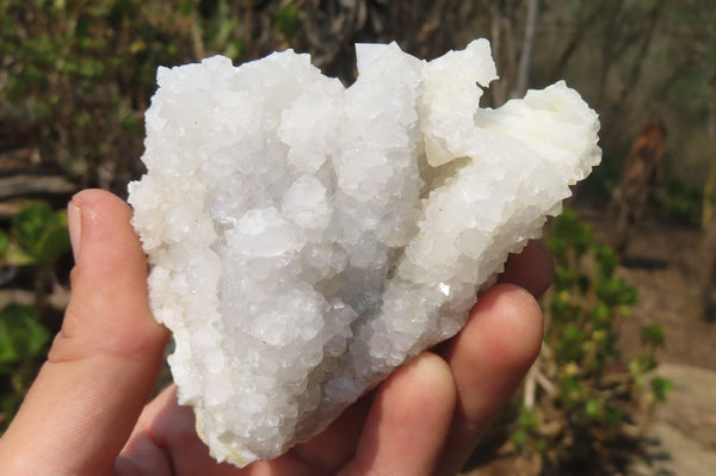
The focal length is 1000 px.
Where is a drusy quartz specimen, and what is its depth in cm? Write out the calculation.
Position in the image: (333, 222)
Edges: (172, 329), (562, 82)
Span in the image = sqrt((562 - 172)^2 + (329 - 82)^2) = 462 px
Physical span: about 10.1 cm
Distance = focal length * physical span / span in the image = 1000 * 10.1 / 462 = 21.9 cm
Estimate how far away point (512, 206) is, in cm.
21.8
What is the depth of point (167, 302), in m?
0.23
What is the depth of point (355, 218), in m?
0.22
